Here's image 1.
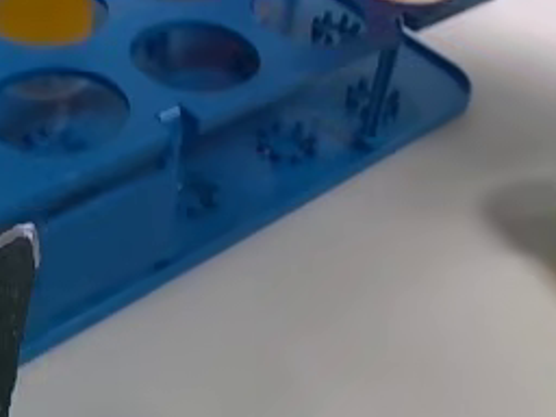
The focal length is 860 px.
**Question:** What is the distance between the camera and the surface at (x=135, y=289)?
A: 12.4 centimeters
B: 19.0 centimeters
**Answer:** B

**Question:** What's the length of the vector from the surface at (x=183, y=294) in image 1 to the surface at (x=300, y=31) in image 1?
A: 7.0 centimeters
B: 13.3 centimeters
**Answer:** A

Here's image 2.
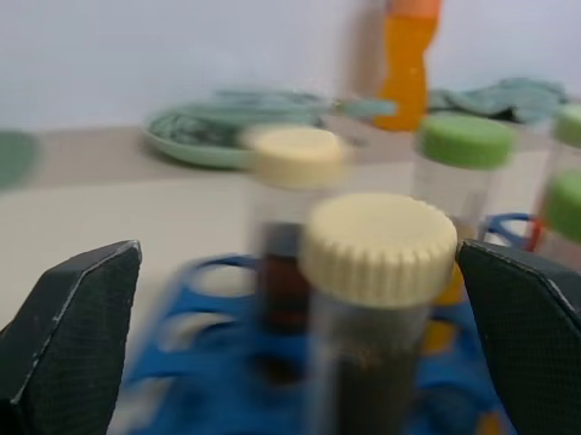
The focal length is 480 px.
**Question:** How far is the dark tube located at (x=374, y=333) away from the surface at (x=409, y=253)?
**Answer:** 2.3 centimeters

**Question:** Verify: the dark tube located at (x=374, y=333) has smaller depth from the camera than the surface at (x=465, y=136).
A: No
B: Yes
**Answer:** B

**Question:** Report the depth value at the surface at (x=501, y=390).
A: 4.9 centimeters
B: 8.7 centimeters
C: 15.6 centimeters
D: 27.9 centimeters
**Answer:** B

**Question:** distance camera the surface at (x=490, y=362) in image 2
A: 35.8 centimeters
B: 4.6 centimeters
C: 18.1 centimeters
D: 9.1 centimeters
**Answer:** D

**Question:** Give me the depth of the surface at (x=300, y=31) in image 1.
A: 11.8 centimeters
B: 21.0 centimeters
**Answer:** B

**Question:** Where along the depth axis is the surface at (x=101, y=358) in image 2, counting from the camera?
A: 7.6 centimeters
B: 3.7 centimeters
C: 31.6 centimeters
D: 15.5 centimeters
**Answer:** A

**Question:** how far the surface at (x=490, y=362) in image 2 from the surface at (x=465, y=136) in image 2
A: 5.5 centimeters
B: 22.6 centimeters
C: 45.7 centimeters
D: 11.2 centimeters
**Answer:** D

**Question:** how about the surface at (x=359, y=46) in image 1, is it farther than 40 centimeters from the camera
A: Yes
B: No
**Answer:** B

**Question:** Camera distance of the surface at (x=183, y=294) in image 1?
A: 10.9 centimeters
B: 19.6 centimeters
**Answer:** B

